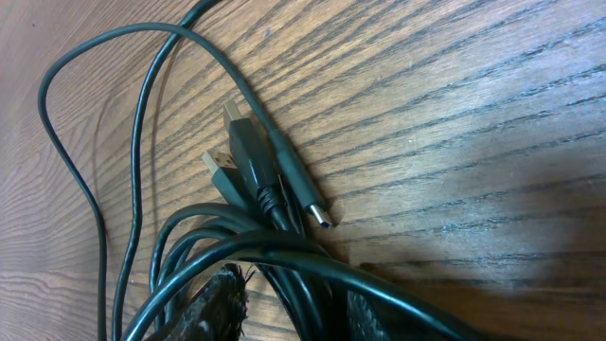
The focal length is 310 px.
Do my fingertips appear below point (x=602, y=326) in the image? No.
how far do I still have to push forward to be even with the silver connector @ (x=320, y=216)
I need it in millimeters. 14 millimeters.
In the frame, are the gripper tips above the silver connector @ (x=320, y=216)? No.
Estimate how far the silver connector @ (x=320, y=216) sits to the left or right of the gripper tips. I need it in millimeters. Right 7 millimeters.
